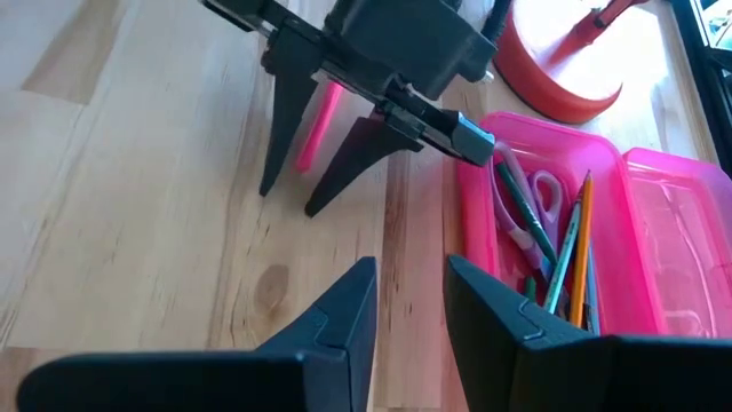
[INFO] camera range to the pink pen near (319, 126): 24.4 centimeters
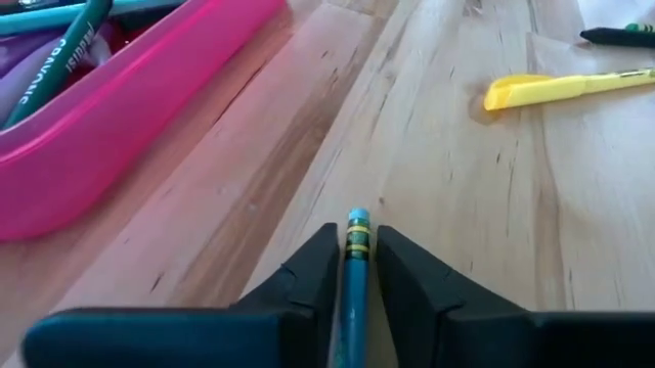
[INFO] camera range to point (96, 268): 7.8 centimeters
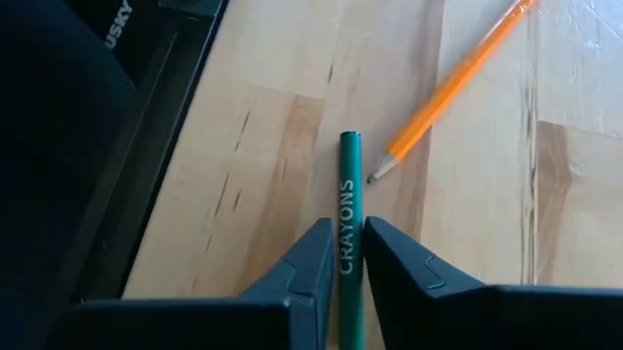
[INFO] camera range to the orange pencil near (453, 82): 10.5 centimeters
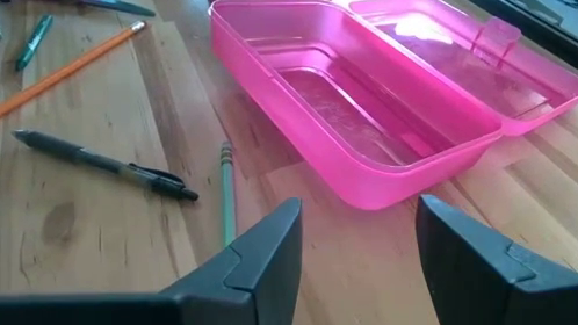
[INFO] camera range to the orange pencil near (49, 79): 31.2 centimeters
